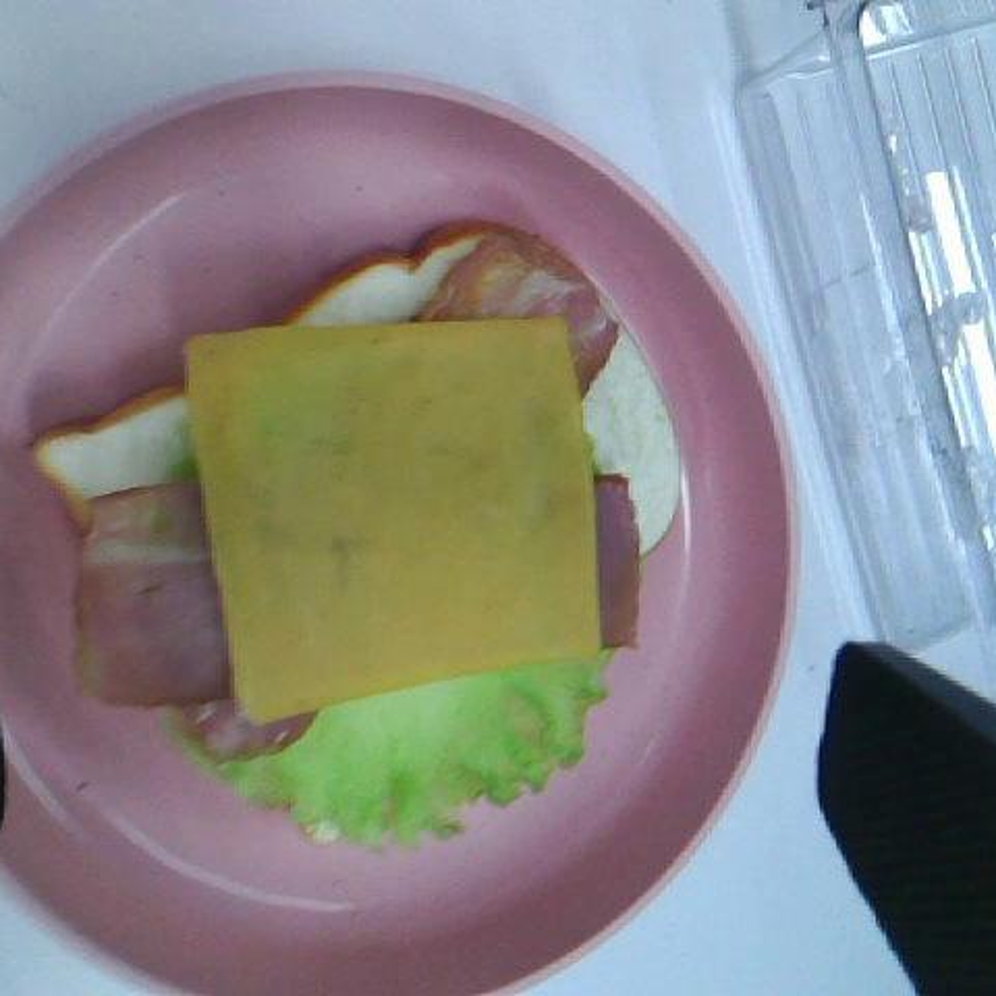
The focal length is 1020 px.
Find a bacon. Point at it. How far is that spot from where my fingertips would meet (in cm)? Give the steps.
Where the fingertips would meet: at (410, 721), depth ≈ 12.1 cm
Bacon: at (513, 274), depth ≈ 23.0 cm
Forward = object depth − fingertip depth = 23.0 − 12.1 = 10.9 cm
Right of the fingertips ≈ 2.3 cm
Down from the fingertips ≈ -7.2 cm
Distance = √(forward² + right² + down²) = √(10.9² + 2.3² + (-7.2)²) = 13.3 cm
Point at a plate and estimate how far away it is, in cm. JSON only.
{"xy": [210, 212], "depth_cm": 22.5}
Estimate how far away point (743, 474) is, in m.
0.257
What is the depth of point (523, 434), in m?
0.223
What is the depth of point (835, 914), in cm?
30.2
